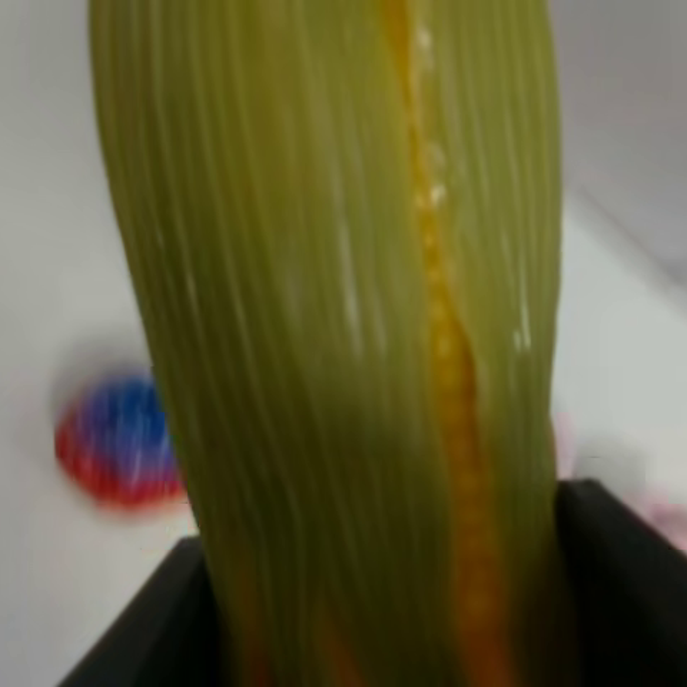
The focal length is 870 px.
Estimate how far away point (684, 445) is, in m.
0.49
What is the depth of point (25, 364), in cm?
40.3
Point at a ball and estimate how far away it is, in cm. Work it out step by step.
Location: (118, 445)
Opposite edges: (96, 385), (131, 509)
Apparent size = sqrt((131 - 96)^2 + (509 - 385)^2) = 129 px
Real size ≈ 5.2 cm
Depth = focal length * real size / apparent size = 870 * 5.2 / 129 = 35.1 cm
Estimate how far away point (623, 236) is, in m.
0.50
